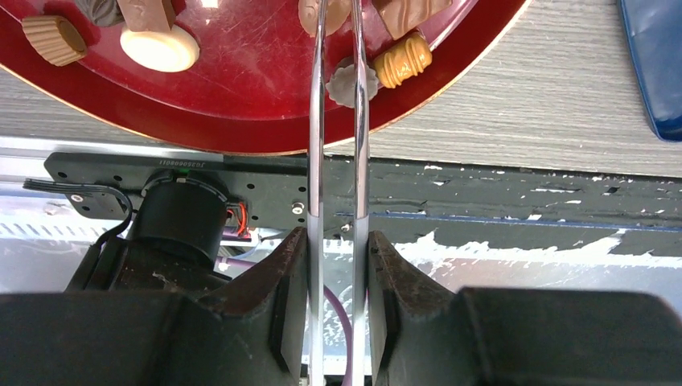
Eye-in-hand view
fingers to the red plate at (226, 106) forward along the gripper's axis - 10.8 cm.
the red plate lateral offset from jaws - 7.2 cm to the left.
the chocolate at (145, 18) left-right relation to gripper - Left.
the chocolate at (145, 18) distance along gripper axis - 9.2 cm.
